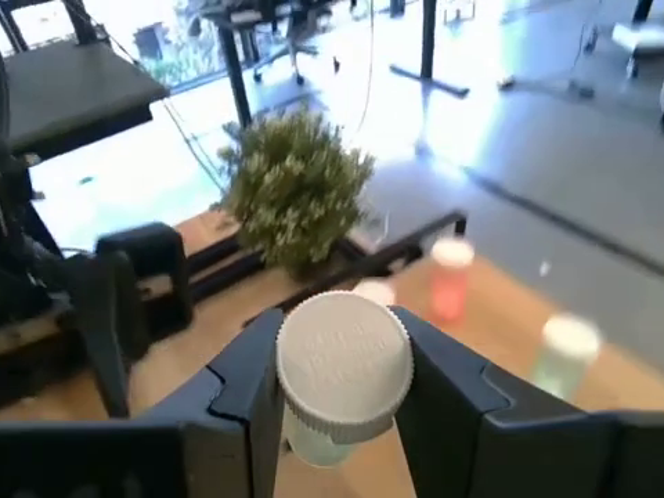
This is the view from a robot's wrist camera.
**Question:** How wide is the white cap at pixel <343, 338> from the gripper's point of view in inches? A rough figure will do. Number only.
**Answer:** 1

